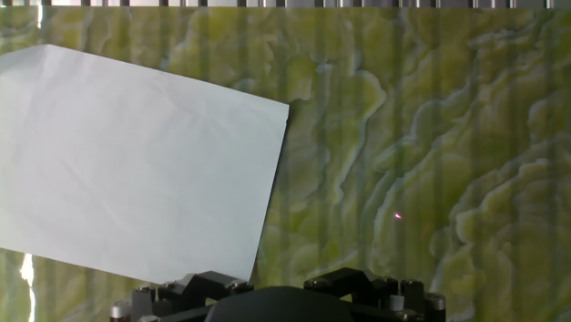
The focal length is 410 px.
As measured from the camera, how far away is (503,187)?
428 mm

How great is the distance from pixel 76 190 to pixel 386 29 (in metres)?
0.357

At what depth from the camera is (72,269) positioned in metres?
0.422

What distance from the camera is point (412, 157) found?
0.427 metres

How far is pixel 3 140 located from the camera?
1.378ft

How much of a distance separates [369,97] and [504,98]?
0.140 m

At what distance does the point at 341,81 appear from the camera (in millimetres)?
425

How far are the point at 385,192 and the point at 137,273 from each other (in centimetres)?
26.7

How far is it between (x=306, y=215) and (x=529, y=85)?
0.881ft

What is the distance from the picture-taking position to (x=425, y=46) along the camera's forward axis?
0.427 metres

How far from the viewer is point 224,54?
42.4 centimetres

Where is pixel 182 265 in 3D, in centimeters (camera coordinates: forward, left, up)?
(42.3, 10.5, -10.7)

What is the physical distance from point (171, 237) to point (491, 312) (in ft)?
1.110

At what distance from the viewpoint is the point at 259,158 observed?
1.390ft

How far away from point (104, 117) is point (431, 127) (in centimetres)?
33.6

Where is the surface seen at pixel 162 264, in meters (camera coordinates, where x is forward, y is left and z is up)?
(0.423, 0.126, -0.106)

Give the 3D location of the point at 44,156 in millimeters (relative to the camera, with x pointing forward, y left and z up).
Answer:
(420, 245, 5)

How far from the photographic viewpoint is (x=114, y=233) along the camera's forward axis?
0.422 meters
